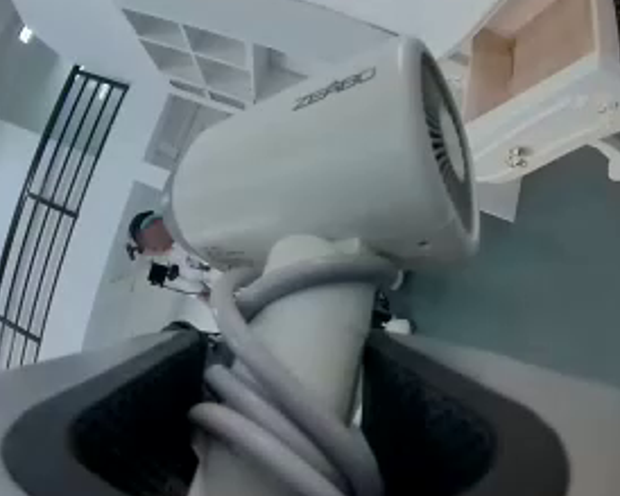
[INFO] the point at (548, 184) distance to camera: 120.6 centimeters
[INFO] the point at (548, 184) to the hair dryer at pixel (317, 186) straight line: 146.9 centimeters
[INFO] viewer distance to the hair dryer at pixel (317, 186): 10.2 centimeters
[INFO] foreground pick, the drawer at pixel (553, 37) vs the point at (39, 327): The drawer at pixel (553, 37)
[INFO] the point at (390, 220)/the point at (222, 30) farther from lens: The point at (222, 30)
